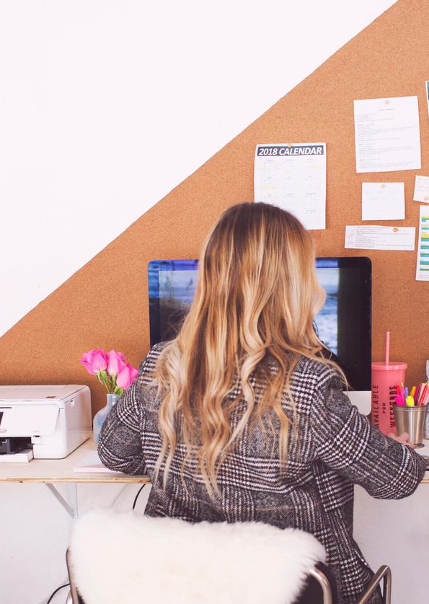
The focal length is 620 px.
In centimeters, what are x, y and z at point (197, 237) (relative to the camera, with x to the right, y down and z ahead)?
(-6, -21, 204)

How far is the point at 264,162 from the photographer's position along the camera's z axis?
2.00m

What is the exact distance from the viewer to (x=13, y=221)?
211 centimetres

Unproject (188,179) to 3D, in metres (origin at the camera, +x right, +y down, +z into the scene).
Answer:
(-0.08, -0.40, 2.04)

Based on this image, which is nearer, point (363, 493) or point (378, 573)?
point (378, 573)

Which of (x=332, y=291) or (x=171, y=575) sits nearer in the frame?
(x=171, y=575)

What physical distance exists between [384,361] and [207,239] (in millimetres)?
970

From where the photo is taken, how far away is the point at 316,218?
2.00 metres

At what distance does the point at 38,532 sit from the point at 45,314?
0.75 metres

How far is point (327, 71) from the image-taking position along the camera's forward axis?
78.0 inches

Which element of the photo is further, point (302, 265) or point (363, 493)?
point (363, 493)

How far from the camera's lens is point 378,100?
1971 mm

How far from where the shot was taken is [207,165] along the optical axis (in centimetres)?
203

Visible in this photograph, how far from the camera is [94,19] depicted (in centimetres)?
204

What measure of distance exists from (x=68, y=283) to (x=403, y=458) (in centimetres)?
129

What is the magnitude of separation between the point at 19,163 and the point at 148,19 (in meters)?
0.63

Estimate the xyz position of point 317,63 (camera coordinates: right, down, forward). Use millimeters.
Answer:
(325, -750, 1985)

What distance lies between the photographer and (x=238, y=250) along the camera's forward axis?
1206mm

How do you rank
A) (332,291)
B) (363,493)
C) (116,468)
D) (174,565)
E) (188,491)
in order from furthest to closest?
(363,493) → (332,291) → (116,468) → (188,491) → (174,565)

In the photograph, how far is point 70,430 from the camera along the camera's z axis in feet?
5.78

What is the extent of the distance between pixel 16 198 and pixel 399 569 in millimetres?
1772

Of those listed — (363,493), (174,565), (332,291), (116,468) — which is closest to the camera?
(174,565)

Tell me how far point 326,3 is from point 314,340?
127cm
